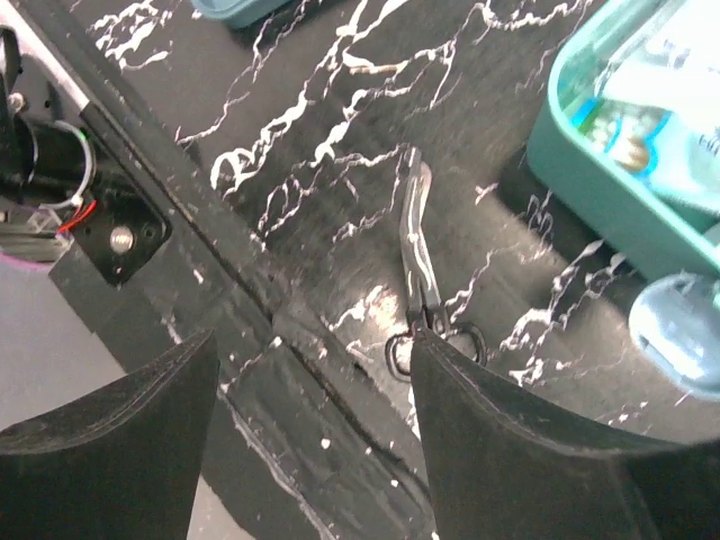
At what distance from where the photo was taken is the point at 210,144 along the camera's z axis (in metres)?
0.343

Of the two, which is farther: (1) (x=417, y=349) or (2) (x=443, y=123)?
(2) (x=443, y=123)

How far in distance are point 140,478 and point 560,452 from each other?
0.223 feet

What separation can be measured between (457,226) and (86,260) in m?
0.285

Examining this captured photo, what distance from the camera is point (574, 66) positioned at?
185mm

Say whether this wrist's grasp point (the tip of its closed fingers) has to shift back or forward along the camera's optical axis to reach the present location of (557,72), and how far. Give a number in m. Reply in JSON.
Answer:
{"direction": "forward", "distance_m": 0.028}

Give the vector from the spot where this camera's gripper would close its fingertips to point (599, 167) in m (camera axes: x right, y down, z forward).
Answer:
(0.100, -0.058, 0.035)

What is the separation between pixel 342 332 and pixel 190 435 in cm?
21.5

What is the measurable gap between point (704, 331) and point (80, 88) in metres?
0.425

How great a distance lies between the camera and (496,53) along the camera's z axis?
29.9 centimetres

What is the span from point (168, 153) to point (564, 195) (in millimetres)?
268

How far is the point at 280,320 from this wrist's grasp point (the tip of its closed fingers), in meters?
0.197

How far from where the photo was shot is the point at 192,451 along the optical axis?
11.6cm

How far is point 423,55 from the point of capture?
0.309 m

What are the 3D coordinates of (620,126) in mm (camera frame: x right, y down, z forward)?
(132, -73, 260)

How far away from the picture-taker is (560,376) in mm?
299

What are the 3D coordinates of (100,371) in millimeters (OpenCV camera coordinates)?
(-208, 82, 372)

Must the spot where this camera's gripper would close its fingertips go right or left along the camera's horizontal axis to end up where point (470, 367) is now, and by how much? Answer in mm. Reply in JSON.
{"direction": "right", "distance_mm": 39}

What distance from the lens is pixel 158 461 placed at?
0.297ft

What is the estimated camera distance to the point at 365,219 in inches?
12.64

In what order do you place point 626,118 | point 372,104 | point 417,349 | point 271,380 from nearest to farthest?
point 417,349, point 626,118, point 372,104, point 271,380

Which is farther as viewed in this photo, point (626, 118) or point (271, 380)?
point (271, 380)

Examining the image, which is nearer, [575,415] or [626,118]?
[575,415]

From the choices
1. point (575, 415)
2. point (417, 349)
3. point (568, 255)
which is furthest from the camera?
point (568, 255)

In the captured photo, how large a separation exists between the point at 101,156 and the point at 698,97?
37.1 centimetres

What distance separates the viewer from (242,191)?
33.9 cm

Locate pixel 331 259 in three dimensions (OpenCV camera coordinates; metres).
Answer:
(-0.020, -0.007, 0.327)
